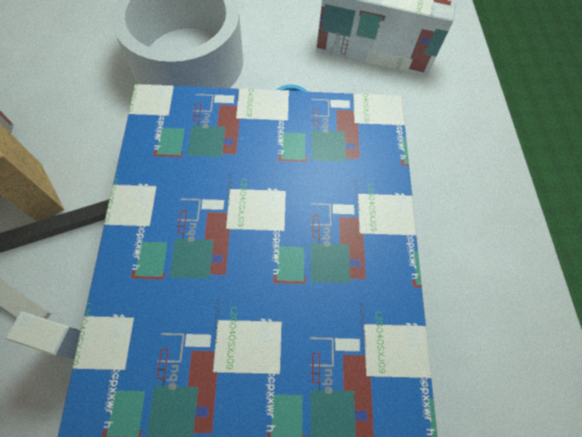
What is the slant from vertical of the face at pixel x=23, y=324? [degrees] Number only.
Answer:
90
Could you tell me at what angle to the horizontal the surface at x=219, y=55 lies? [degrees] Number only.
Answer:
90
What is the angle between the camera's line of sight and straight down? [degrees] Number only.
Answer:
23
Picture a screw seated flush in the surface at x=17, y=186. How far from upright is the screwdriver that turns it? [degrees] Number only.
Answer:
90
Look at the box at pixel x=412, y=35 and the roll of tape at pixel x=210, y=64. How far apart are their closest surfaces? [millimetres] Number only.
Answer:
64
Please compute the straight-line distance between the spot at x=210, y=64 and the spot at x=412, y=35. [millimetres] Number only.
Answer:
160
